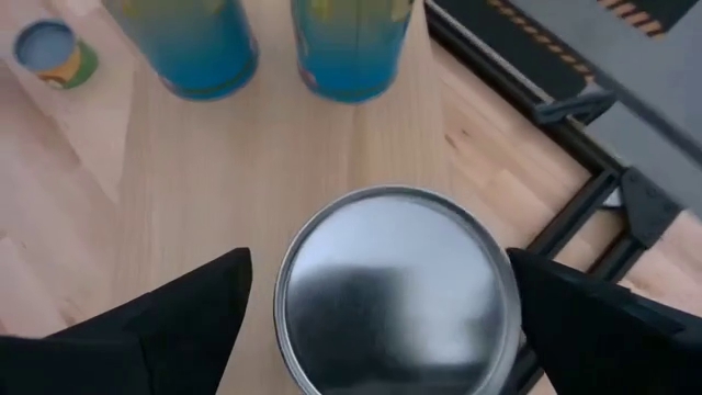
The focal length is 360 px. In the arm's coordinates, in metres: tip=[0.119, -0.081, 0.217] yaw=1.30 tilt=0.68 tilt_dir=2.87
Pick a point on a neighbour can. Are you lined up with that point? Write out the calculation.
Neighbour can: pixel (349, 31)
Where the gripper would land if lowered vertically: (384, 261)
Offset right in the image ≈ -0.011 m
Offset up in the image ≈ 0.112 m
Image right, in the arm's axes = (cos(yaw), sin(yaw)) = (cos(1.30), sin(1.30)) = (0.267, 0.964)
Image up, in the arm's axes = (-sin(yaw), cos(yaw)) = (-0.964, 0.267)
Move = offset right × image right + offset up × image up = -0.011 × (0.267, 0.964) + 0.112 × (-0.964, 0.267) = (-0.111, 0.019) m
New position = tip + move = (0.119, -0.081) + (-0.111, 0.019) = (0.008, -0.062) m
Distance to move = √((-0.111)² + 0.019²) = 0.113 m
Lined up (within 0.02 m)? 0.113 ≥ 0.02, so no
